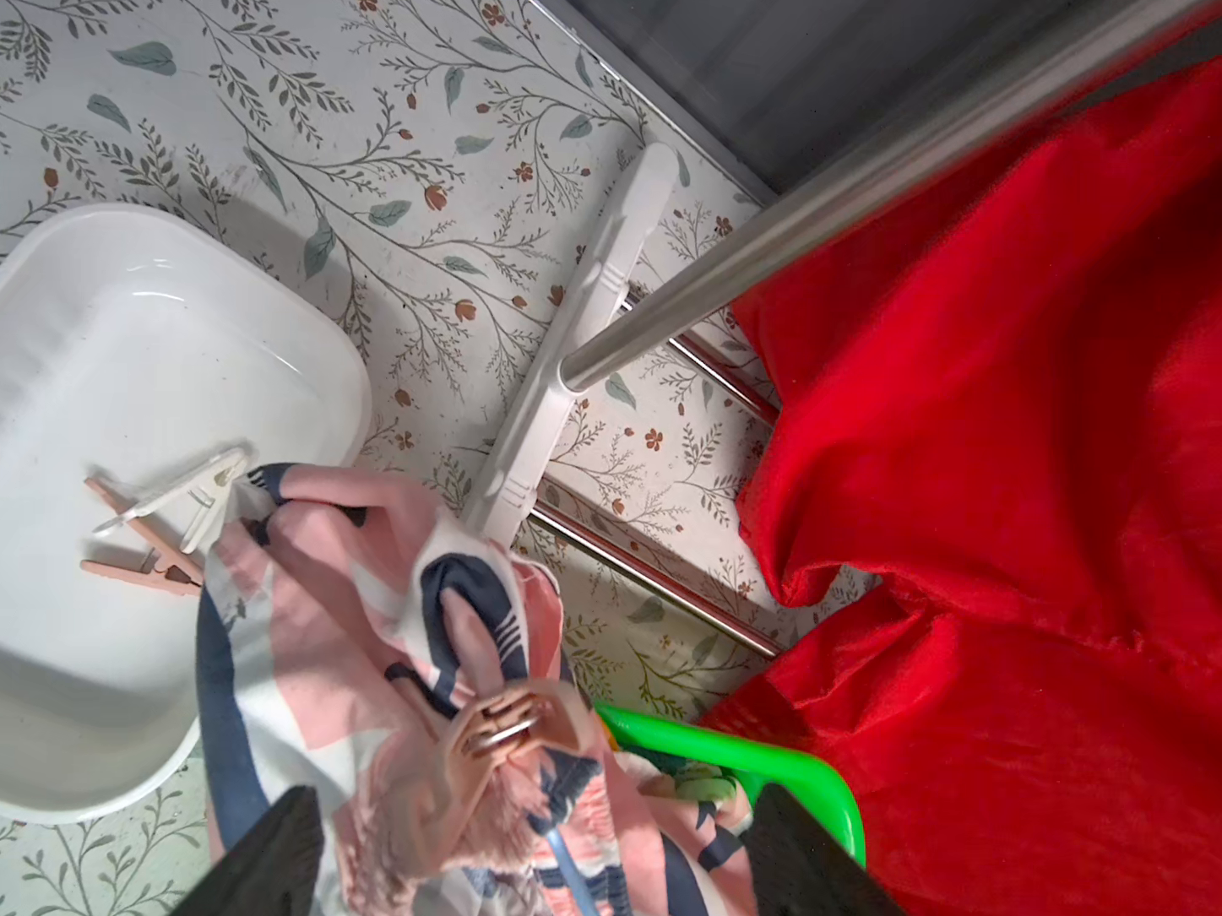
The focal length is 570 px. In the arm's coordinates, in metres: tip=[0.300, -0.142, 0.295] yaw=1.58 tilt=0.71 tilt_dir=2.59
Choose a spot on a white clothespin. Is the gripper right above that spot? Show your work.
White clothespin: pixel (209, 481)
Going straight down, the gripper lands at: (345, 632)
Gap right in the image ~ -0.075 m
Gap up in the image ~ 0.081 m
Image right, in the arm's axes = (cos(yaw), sin(yaw)) = (cos(1.58), sin(1.58)) = (-0.009, 1.000)
Image up, in the arm's axes = (-sin(yaw), cos(yaw)) = (-1.000, -0.009)
Move = gap right * image right + gap up * image up = -0.075 * (-0.009, 1.000) + 0.081 * (-1.000, -0.009) = (-0.080, -0.076) m
New position = tip + move = (0.300, -0.142) + (-0.080, -0.076) = (0.220, -0.218) m
Length of the move = sqrt((-0.080)**2 + (-0.076)**2) = 0.110 m
Lined up (within 0.02 m)? 0.110 >= 0.02, so no
